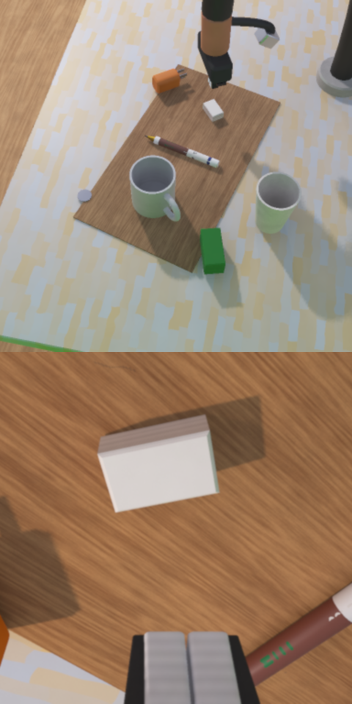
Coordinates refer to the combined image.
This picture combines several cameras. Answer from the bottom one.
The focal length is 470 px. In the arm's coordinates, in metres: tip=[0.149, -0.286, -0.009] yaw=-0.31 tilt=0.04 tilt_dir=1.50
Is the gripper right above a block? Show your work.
Block: pixel (159, 463)
Spot straight below the gripper: (170, 492)
Offset right in the image ≈ -0.005 m
Offset up in the image ≈ 0.011 m
Image right, in the arm's axes = (cos(yaw), sin(yaw)) = (cos(-0.31), sin(-0.31)) = (0.952, -0.305)
Image up, in the arm's axes = (-sin(yaw), cos(yaw)) = (0.305, 0.952)
Move = offset right × image right + offset up × image up = -0.005 × (0.952, -0.305) + 0.011 × (0.305, 0.952) = (-0.001, 0.012) m
Target = tip + move = (0.149, -0.286) + (-0.001, 0.012) = (0.148, -0.274) m
Distance to move = √((-0.001)² + 0.012²) = 0.012 m
Lined up (within 0.02 m)? 0.012 < 0.02, so yes
